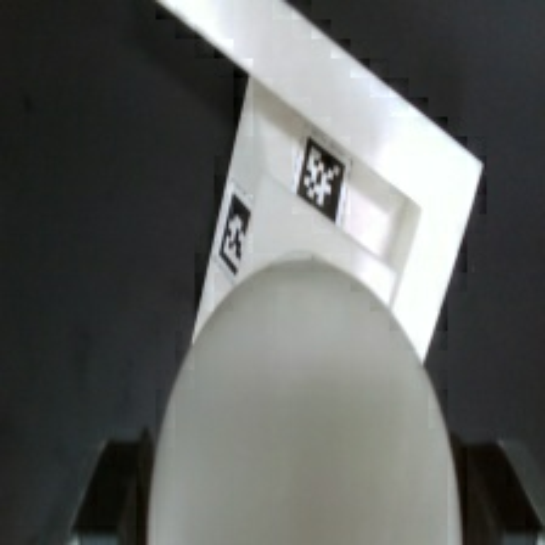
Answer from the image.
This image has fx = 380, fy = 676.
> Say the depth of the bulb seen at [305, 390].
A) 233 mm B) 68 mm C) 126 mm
B)
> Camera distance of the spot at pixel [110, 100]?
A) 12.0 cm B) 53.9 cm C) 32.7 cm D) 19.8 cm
D)
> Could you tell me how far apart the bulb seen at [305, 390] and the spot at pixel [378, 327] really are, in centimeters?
1.5 cm
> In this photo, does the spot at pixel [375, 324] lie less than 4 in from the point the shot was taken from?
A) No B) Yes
B)
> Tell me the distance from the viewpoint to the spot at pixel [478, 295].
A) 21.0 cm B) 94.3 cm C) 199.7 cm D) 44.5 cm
A)
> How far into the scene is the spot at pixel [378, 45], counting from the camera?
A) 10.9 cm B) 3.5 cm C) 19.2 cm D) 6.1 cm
C)
